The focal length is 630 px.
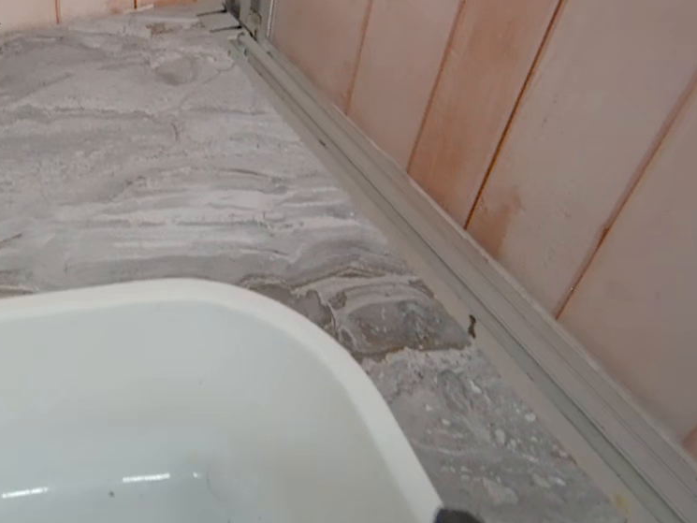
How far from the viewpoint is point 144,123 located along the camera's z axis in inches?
14.22

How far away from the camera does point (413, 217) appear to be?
0.374 m

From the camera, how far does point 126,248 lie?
0.947 ft

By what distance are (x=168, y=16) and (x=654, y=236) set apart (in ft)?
1.112

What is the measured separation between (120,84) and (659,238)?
0.949ft

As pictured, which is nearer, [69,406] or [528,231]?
[69,406]

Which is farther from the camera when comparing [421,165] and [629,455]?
[421,165]

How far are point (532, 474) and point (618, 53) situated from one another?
160 mm

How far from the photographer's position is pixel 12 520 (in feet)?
0.621

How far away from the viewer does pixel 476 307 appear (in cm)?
33.5

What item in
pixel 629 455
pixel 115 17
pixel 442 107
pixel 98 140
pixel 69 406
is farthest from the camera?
pixel 115 17

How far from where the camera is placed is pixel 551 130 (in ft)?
1.086

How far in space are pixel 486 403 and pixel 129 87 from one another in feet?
0.868

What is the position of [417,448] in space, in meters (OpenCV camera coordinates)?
(0.020, 0.062, 0.254)

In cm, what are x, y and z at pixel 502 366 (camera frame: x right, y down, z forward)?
(5.7, 3.9, 30.0)

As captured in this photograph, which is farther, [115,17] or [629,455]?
[115,17]

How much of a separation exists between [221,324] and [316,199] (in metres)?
0.162

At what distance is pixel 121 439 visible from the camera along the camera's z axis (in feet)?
0.642

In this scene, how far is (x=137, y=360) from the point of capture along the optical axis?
0.183 metres

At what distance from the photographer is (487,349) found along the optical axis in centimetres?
30.6

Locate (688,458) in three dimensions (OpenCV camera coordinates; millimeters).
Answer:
(116, 66, 297)

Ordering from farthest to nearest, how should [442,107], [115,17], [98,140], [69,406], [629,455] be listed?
[115,17], [442,107], [98,140], [629,455], [69,406]

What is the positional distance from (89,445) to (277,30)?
14.78 inches
